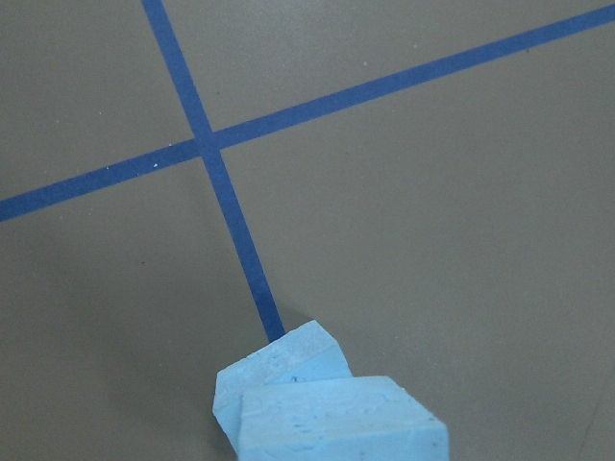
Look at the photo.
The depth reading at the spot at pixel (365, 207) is 25 centimetres.
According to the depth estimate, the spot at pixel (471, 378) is 26 centimetres from the camera.
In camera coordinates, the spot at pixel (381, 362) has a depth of 25 centimetres.
